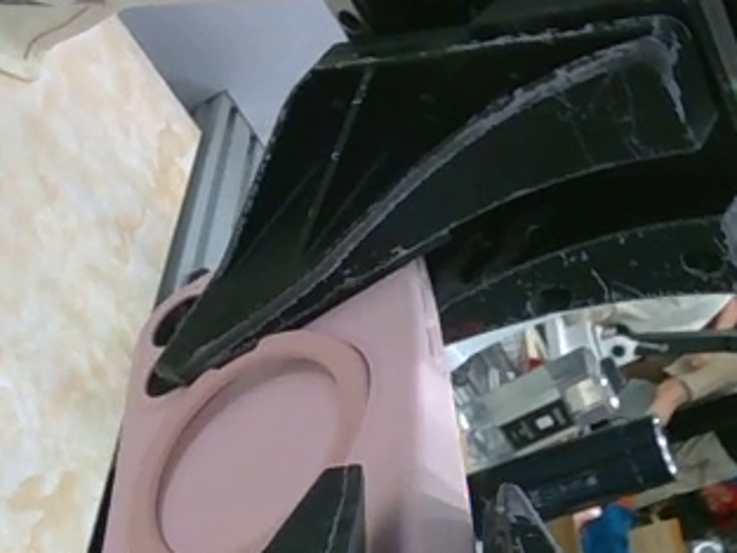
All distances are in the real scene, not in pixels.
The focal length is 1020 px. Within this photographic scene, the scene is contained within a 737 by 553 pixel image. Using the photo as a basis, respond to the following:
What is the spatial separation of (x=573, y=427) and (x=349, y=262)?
92.6cm

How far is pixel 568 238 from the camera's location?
8.07 inches

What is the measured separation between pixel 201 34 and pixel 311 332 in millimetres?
657

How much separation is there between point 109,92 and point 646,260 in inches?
21.13

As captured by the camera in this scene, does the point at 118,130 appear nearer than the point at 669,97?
No

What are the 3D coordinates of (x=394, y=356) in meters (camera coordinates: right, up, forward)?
(0.005, -0.015, 0.184)

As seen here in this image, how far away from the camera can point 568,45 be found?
187 millimetres

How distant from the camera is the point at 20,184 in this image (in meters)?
0.553

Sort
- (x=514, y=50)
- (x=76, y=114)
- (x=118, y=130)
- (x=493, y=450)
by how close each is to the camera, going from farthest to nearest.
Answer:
(x=493, y=450), (x=118, y=130), (x=76, y=114), (x=514, y=50)

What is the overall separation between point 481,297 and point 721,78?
0.064 meters

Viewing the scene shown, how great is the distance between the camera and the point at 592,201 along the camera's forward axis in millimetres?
206

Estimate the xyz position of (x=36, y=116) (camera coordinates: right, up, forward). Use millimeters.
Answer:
(-186, 89, 591)

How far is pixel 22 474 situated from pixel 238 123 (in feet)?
1.464

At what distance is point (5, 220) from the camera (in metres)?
0.529

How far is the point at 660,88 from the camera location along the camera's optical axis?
0.173 m

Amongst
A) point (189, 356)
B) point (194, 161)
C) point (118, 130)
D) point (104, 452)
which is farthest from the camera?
point (194, 161)

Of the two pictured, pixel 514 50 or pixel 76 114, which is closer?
pixel 514 50

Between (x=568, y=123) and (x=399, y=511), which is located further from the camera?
(x=568, y=123)

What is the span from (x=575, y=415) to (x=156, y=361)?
91.0 centimetres

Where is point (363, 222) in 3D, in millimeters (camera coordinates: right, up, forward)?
(-1, 10, 204)

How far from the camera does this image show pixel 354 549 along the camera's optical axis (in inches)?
4.76

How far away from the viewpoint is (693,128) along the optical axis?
0.178 metres

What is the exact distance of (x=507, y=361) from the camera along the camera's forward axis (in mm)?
1116
